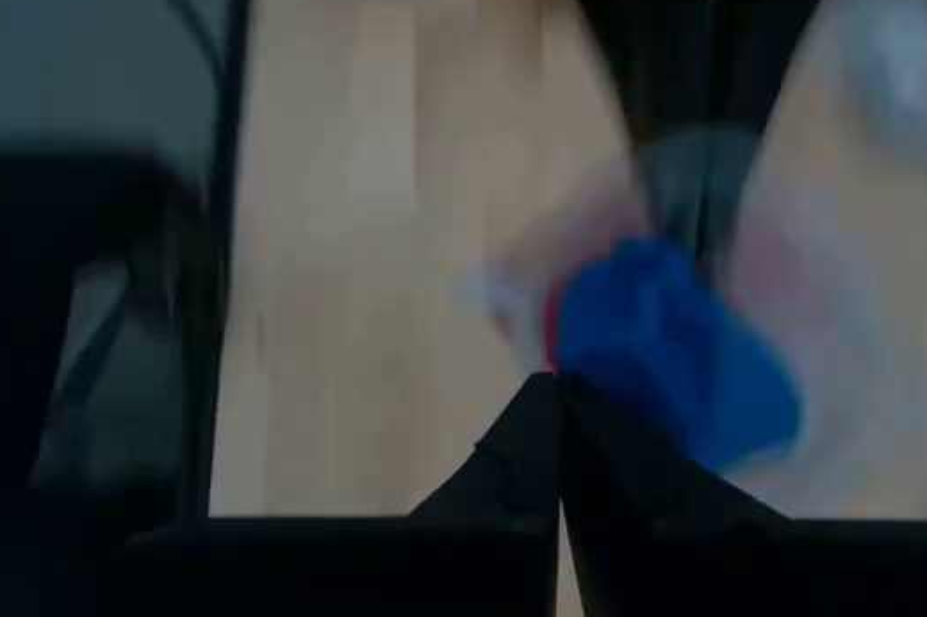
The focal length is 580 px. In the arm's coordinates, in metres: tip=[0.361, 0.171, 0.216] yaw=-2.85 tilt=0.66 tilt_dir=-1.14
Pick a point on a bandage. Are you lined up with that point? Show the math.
Bandage: pixel (674, 353)
Where the gripper would land, going straight down: (563, 448)
Error right in the image ≈ 0.022 m
Error up in the image ≈ 0.008 m
Image right, in the arm's axes = (cos(yaw), sin(yaw)) = (cos(-2.85), sin(-2.85)) = (-0.958, -0.287)
Image up, in the arm's axes = (-sin(yaw), cos(yaw)) = (0.287, -0.958)
Move = error right * image right + error up * image up = 0.022 * (-0.958, -0.287) + 0.008 * (0.287, -0.958) = (-0.019, -0.014) m
New position = tip + move = (0.361, 0.171) + (-0.019, -0.014) = (0.342, 0.157) m
Distance to move = sqrt((-0.019)^2 + (-0.014)^2) = 0.024 m
Lined up (within 0.02 m)? 0.024 >= 0.02, so no
